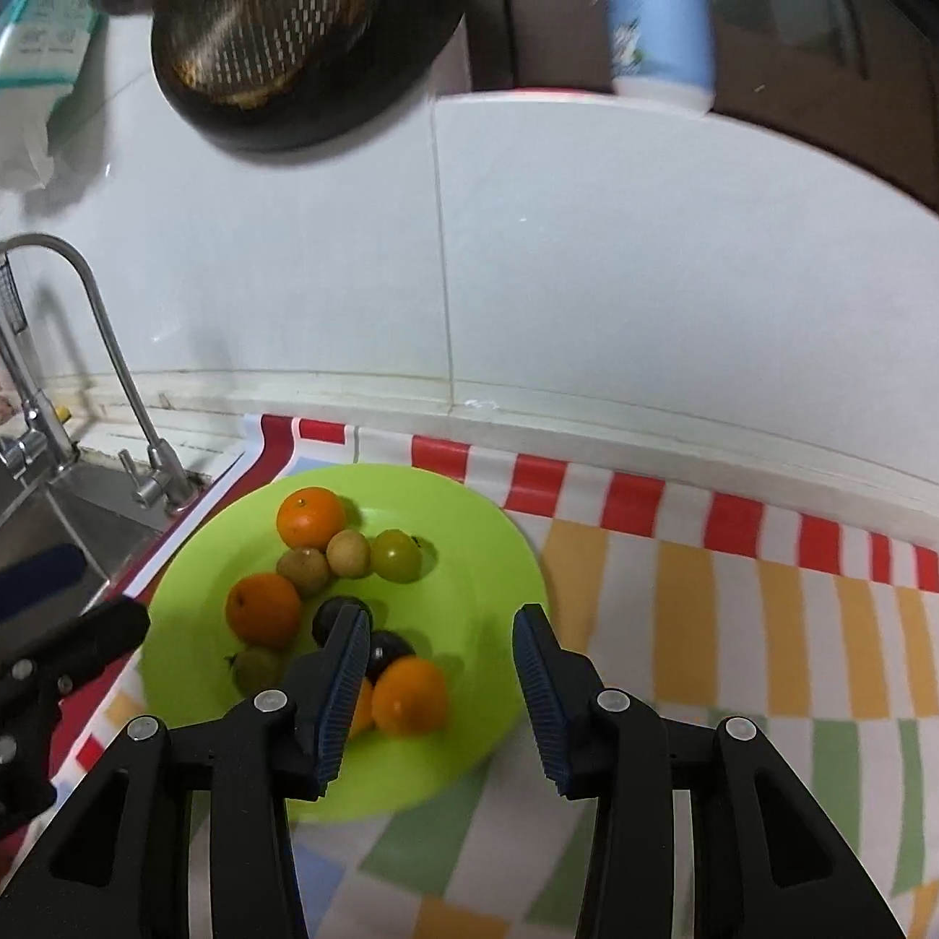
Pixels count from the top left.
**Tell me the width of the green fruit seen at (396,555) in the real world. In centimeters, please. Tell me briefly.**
About 2.7 centimeters.

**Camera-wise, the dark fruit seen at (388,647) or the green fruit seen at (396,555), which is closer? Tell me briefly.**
The dark fruit.

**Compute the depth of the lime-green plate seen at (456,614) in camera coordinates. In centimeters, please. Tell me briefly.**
The depth is 21.8 centimeters.

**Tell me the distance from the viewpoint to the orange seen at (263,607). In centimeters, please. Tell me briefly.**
I'd say 19.2 centimeters.

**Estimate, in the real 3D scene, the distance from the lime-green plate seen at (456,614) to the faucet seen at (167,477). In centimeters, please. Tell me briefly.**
Estimated: 25.8 centimeters.

